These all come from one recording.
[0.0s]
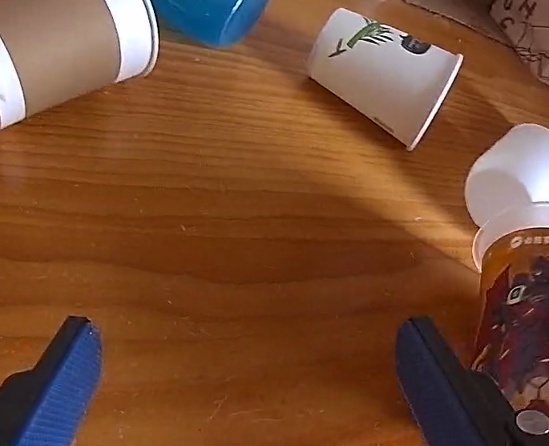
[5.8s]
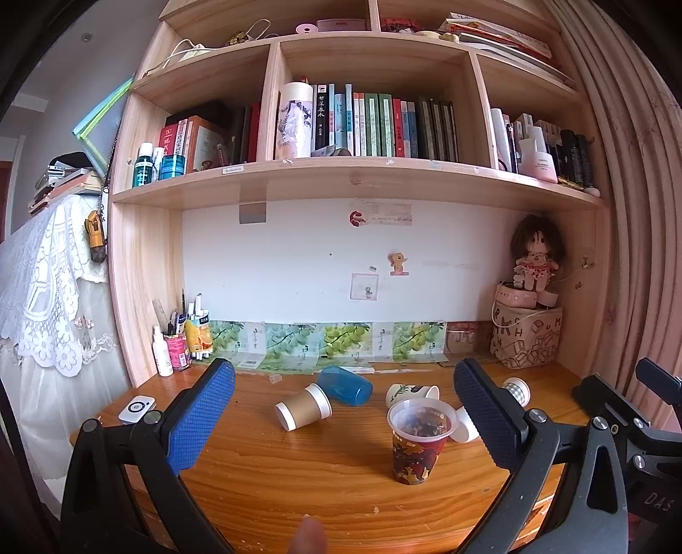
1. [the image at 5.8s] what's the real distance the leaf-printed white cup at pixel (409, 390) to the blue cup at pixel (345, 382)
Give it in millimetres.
128 mm
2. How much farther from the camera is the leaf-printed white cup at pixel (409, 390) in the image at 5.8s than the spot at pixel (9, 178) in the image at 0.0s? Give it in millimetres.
243 mm
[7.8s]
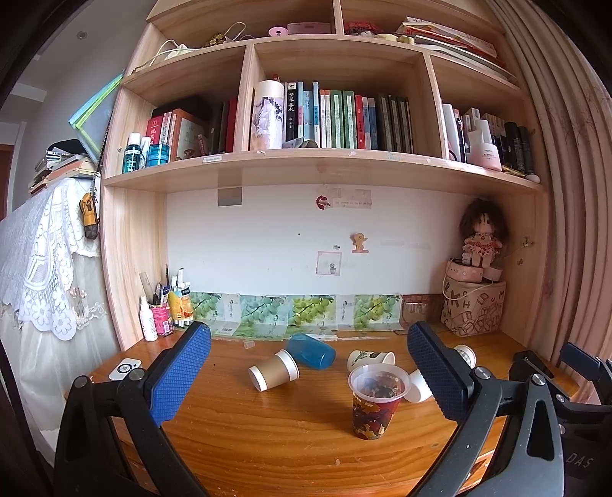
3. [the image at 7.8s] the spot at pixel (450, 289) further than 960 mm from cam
no
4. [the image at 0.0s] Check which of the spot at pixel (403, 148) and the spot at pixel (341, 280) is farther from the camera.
the spot at pixel (403, 148)
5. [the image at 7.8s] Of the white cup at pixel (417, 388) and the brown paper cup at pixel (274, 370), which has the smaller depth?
the white cup
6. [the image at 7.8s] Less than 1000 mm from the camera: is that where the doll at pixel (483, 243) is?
yes
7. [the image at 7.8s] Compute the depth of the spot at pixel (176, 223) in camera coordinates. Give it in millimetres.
706 mm
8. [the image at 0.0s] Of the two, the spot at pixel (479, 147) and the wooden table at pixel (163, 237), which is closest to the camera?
the wooden table at pixel (163, 237)
